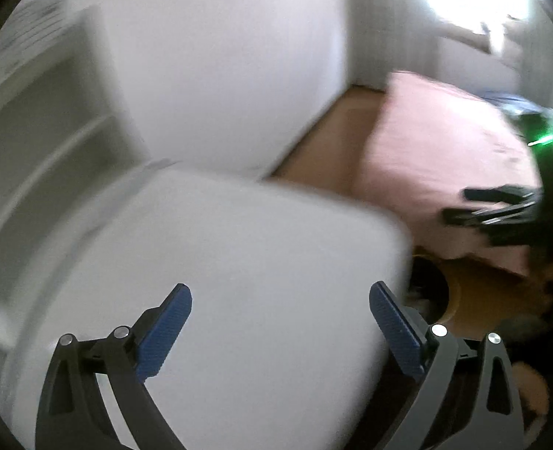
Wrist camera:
**Depth estimate for the white tabletop at pixel (222, 259), please. Answer in centimeters.**
22.1 centimeters

**Give me the direct distance from the white tabletop at pixel (222, 259) to the spot at (193, 190). Answer in centimeters.**
12.7 centimeters

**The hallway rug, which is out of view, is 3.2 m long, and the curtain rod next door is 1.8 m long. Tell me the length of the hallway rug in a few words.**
3.2 m

**distance from camera to the spot at (166, 134) (centimeters)?**
60.2 centimeters

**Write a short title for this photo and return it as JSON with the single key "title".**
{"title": "Gripper Over an Empty White Surface"}

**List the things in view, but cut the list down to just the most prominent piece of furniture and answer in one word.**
Table

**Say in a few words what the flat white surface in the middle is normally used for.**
Putting things on

